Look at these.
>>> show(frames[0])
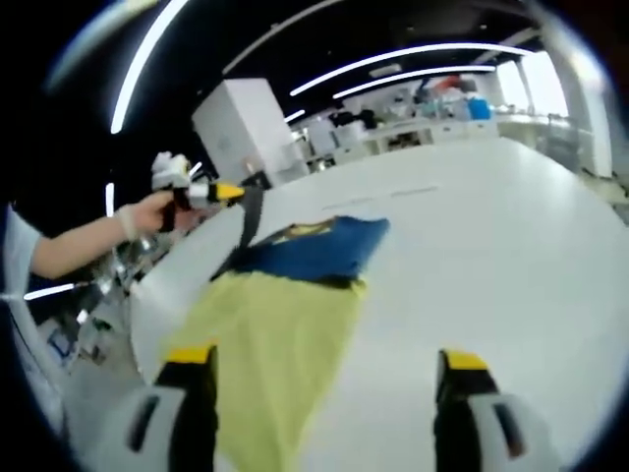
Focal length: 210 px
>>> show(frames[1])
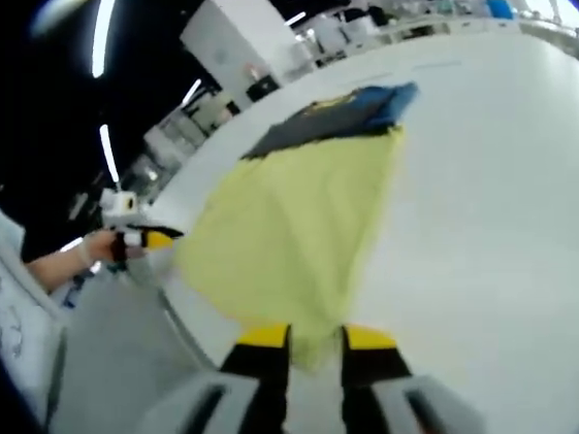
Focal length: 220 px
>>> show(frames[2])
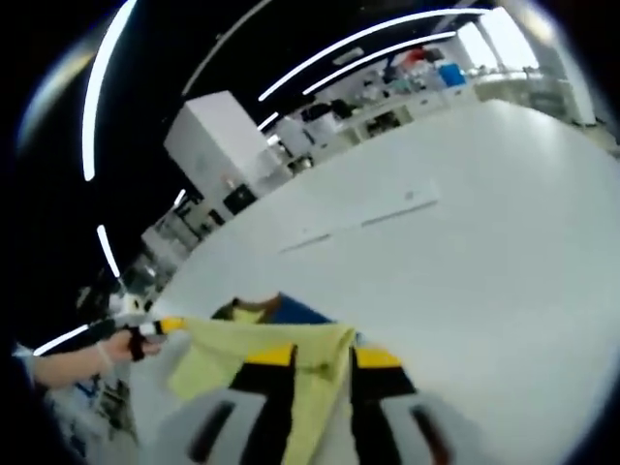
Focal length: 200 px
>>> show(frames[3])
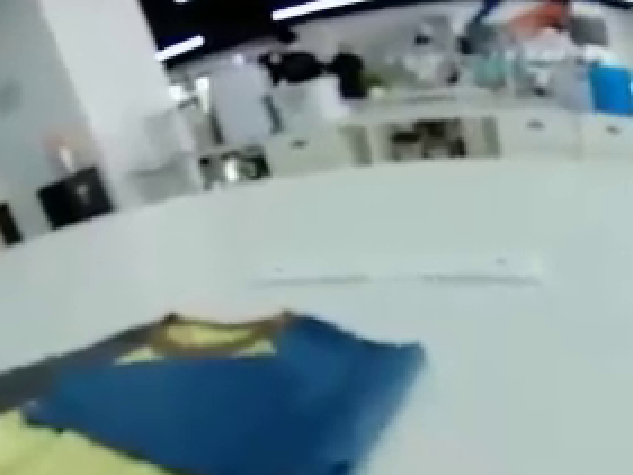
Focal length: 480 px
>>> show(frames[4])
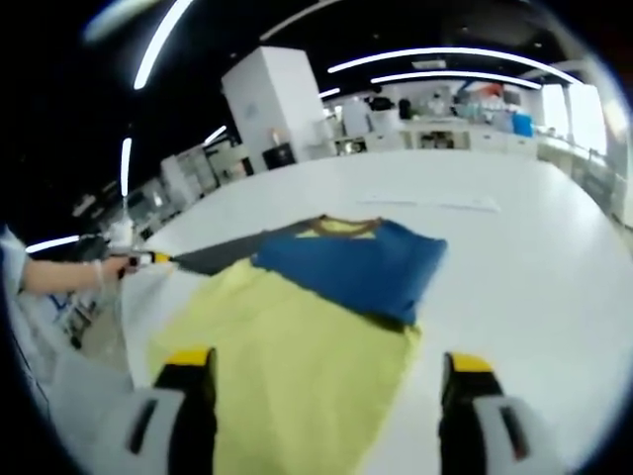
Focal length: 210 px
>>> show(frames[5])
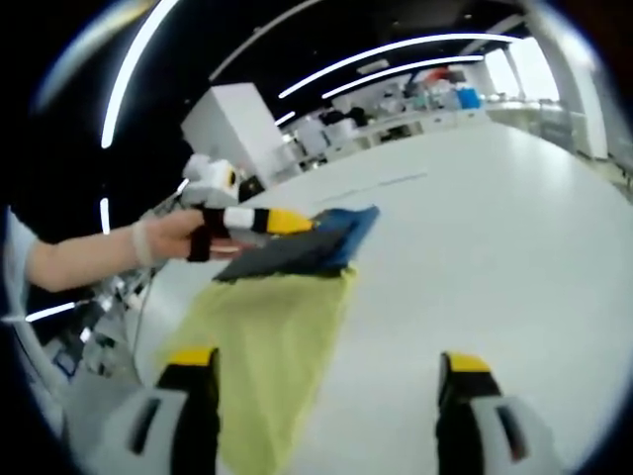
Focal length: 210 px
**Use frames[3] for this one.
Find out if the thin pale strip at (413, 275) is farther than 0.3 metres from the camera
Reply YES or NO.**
YES

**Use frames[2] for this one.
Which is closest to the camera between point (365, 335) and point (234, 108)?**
point (365, 335)

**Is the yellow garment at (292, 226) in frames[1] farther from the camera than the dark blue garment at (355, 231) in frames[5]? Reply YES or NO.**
NO

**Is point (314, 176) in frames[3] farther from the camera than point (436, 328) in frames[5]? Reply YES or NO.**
YES

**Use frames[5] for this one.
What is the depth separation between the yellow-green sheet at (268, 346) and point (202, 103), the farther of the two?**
1.832 metres

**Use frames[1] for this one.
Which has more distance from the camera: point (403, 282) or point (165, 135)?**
point (165, 135)

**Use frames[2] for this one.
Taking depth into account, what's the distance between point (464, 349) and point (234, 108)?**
3.663 metres

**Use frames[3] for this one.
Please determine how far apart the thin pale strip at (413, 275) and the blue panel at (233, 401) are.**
0.234 metres

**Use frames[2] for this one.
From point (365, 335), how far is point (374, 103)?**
5.934 metres

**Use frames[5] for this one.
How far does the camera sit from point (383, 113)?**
4.600 metres

